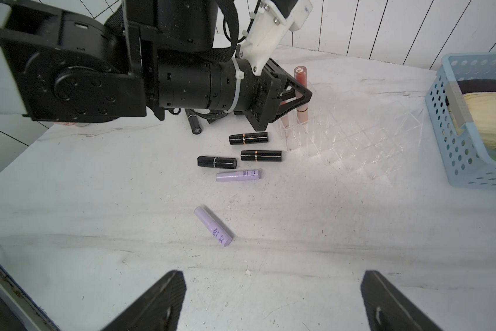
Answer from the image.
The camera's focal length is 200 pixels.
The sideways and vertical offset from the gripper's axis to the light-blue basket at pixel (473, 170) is 27.9 cm right and 3.7 cm down.
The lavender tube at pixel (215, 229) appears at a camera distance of 32.0 cm.
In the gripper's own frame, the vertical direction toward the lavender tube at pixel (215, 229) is down.
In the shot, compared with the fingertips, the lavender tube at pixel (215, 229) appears higher.
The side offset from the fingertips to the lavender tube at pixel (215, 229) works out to 9.5 cm left.
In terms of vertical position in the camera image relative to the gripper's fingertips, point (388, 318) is further down.
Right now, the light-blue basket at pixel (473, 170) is 33.6 cm from the gripper tips.
